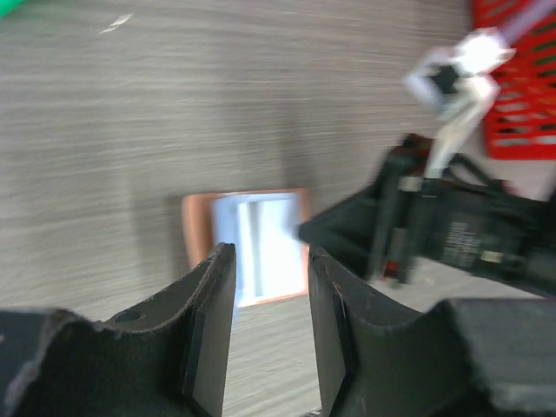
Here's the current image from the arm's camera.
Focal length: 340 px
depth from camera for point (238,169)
Looks like 12.0 inches.
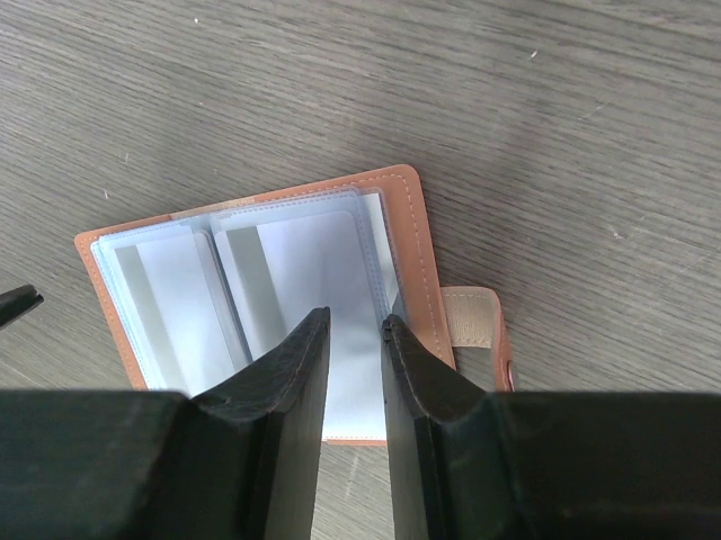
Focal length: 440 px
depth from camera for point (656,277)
Looks like 4.7 inches.
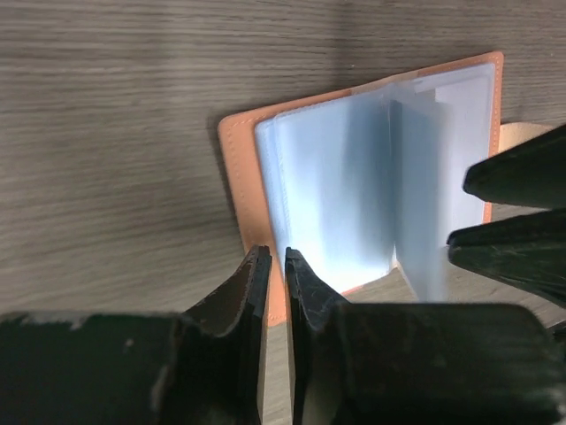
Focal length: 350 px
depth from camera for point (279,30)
Looks like 5.3 inches.
